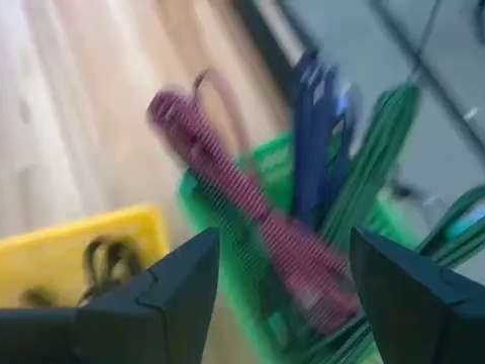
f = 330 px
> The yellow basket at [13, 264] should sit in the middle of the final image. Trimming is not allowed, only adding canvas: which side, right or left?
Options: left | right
left
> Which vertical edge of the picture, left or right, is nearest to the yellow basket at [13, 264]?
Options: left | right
left
